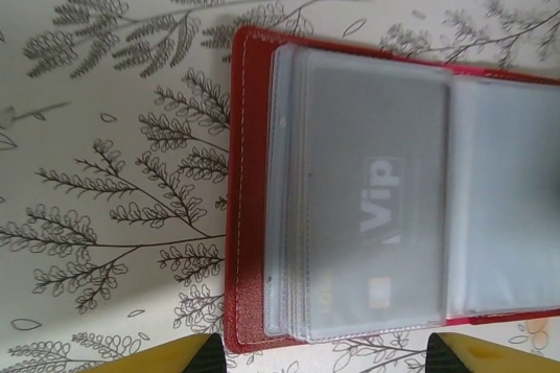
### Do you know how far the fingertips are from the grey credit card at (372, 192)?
6.2 cm

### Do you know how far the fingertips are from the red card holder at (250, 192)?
5.7 cm

